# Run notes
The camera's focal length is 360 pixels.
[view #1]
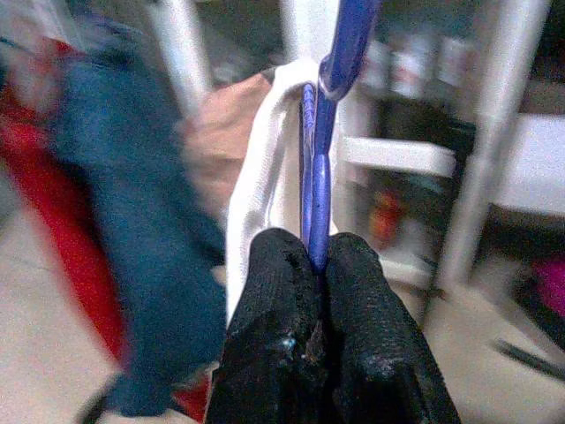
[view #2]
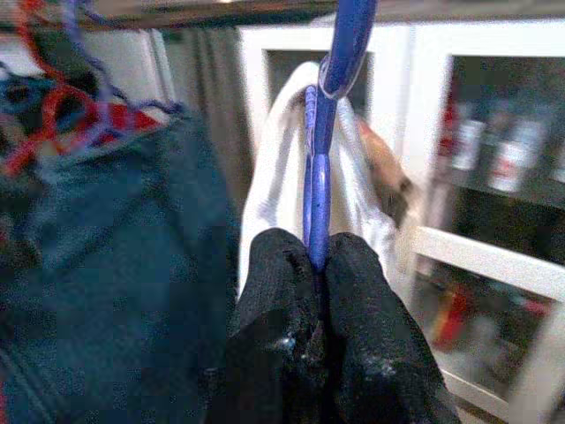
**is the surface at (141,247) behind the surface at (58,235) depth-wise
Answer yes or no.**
Yes.

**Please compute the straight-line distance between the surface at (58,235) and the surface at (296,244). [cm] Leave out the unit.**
20.8

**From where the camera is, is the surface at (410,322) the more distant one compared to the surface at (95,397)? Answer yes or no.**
No.

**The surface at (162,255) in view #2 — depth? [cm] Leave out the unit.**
31.6

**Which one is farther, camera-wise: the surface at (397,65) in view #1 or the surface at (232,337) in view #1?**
surface at (397,65) in view #1

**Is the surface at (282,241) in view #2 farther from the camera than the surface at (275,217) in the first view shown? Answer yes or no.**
No.

